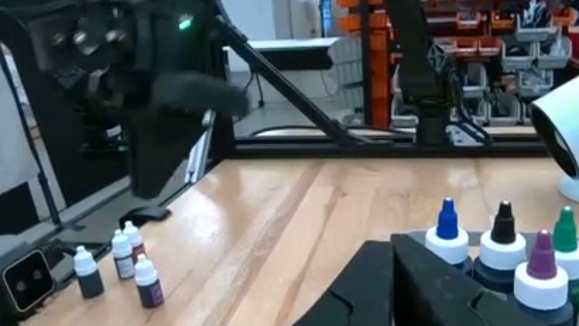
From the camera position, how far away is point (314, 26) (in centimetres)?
472.0

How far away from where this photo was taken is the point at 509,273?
265 millimetres

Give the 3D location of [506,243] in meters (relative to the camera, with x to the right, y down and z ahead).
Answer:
(0.133, 0.050, 0.266)

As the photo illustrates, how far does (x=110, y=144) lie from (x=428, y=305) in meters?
0.888

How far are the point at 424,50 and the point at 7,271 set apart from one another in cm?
54.1

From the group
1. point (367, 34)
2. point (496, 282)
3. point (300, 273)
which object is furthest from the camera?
point (367, 34)

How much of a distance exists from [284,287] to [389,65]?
2.264 metres

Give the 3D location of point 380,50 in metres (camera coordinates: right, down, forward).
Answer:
(0.512, -0.628, 2.523)

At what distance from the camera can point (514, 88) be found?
6.749 feet

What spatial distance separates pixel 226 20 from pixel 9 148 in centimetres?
210.0

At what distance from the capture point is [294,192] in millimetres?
648

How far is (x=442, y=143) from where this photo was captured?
724 millimetres

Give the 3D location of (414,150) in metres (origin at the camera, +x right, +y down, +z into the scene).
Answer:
(0.204, -0.021, 0.728)

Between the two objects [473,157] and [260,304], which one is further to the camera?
[473,157]

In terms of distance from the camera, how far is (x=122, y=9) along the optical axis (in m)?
0.322

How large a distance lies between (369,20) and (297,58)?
123.1cm

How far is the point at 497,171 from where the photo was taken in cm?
64.2

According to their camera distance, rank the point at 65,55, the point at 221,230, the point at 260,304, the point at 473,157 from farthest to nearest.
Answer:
1. the point at 473,157
2. the point at 221,230
3. the point at 260,304
4. the point at 65,55

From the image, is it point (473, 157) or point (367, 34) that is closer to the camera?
point (473, 157)

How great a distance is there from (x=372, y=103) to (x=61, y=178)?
5.950 feet

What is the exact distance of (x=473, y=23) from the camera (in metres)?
2.086

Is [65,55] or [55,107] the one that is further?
[55,107]

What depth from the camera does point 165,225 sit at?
0.590 meters
